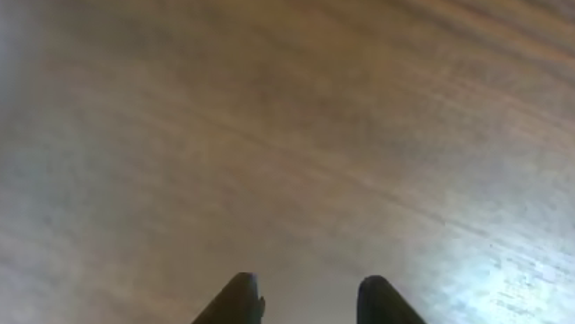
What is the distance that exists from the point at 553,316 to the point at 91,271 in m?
0.212

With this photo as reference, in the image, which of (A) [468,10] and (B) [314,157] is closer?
(A) [468,10]

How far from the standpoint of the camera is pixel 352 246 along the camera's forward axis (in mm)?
197

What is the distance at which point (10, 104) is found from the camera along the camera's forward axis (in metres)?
0.201

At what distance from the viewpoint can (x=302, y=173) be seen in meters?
0.188

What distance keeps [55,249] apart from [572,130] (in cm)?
23.3

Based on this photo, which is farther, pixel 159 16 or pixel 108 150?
pixel 108 150

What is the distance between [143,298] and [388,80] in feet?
0.513

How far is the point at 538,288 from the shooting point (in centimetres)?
18.9

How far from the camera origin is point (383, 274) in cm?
19.9

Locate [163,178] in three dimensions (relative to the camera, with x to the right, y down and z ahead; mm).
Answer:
(-53, 7, 200)

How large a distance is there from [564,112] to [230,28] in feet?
0.421

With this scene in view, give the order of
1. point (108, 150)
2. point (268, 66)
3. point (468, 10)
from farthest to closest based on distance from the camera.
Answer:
point (108, 150) > point (268, 66) > point (468, 10)

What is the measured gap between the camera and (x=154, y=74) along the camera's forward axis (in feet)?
0.603

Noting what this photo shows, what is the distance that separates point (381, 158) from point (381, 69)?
0.118ft

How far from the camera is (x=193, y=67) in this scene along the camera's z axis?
0.180 meters

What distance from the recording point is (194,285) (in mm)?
219

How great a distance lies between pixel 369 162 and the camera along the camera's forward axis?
0.181 metres

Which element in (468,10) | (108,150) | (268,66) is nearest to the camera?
(468,10)

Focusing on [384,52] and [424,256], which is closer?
[384,52]

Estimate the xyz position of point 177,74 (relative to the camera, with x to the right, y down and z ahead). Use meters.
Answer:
(-0.044, -0.035, 0.182)

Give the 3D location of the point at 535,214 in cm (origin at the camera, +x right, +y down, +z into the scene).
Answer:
(9.9, 2.1, 17.7)

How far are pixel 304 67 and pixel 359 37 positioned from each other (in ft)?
0.077
